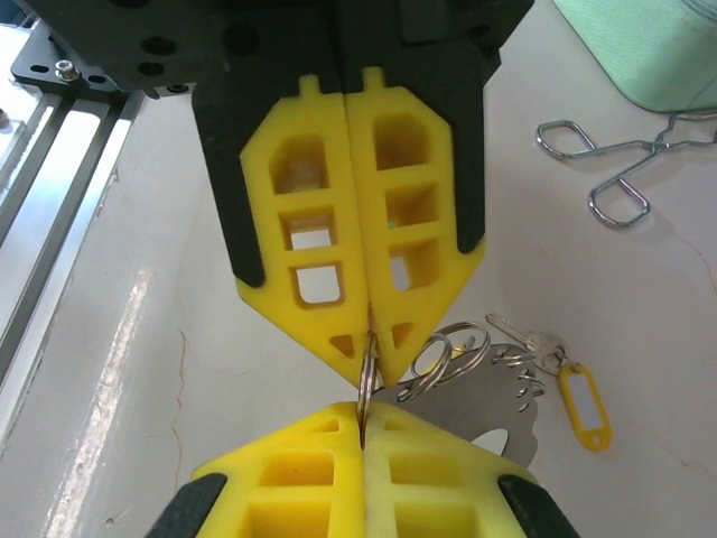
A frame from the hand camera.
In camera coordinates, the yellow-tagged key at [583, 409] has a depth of 0.25 metres.
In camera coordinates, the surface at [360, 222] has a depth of 0.09 metres.
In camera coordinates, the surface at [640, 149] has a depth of 0.36 metres.
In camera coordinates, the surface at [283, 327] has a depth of 0.09 metres.
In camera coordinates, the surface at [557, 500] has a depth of 0.22 metres.
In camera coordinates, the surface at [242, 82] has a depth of 0.08 metres.
